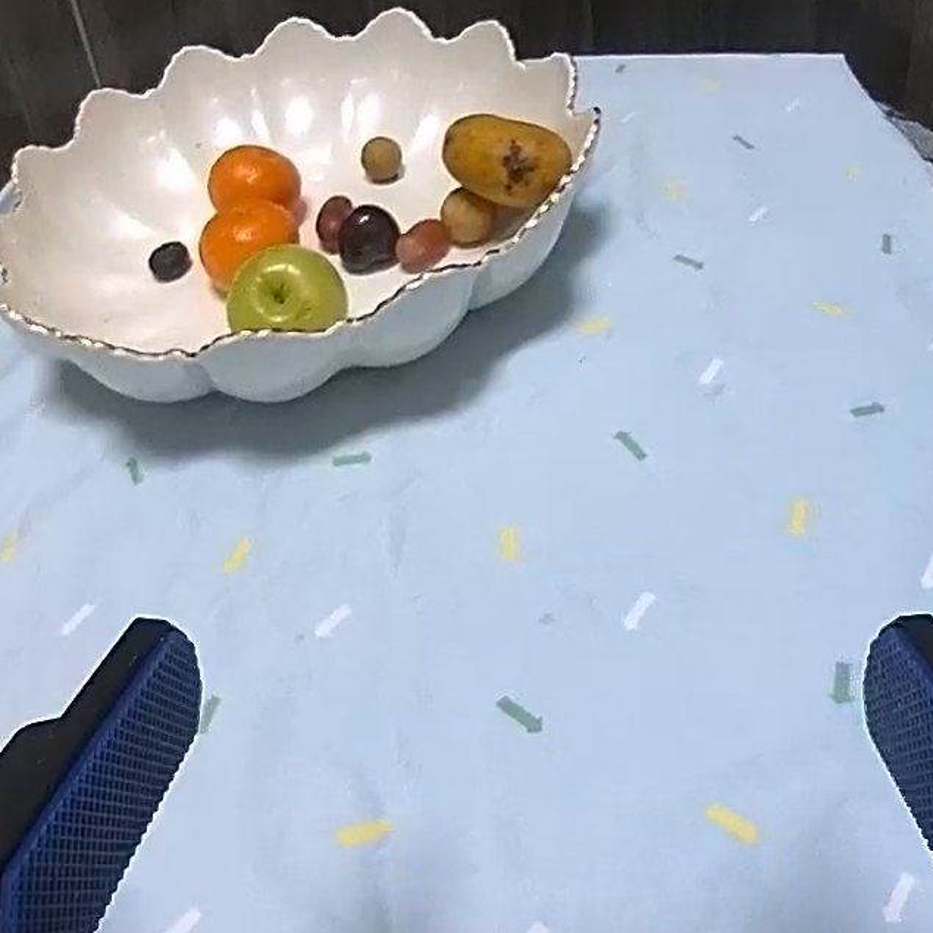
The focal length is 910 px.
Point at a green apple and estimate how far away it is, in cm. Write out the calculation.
Pixel: (284, 284)
Opposite edges: (229, 287), (346, 287)
Apparent span = 346 - 229 = 117 px
True span ≈ 4.5 cm
Distance from the camera = focal length · true span / apparent span = 910 · 4.5 / 117 = 35.0 cm
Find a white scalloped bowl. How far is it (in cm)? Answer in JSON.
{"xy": [80, 225], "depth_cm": 40.8}
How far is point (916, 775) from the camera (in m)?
0.09
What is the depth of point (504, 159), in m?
0.36
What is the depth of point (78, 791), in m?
0.07
